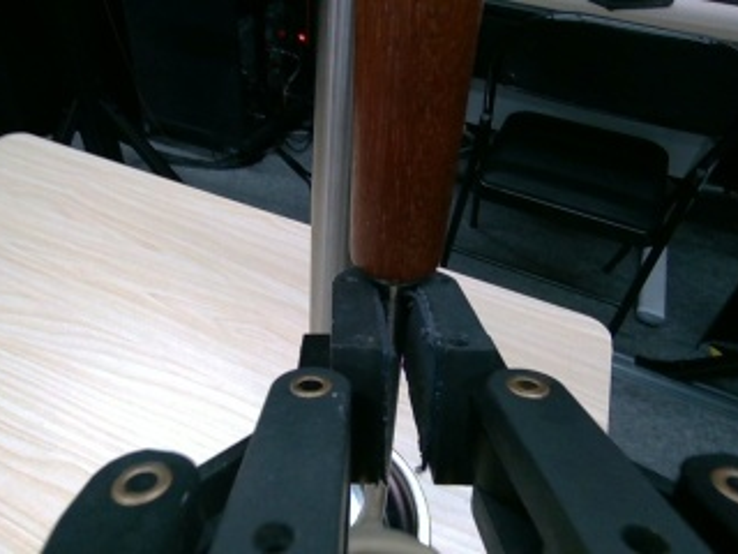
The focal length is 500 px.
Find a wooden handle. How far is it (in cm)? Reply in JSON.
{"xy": [413, 33], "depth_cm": 7.4}
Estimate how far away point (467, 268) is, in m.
1.498
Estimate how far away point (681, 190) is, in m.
1.042
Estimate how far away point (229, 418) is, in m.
0.388
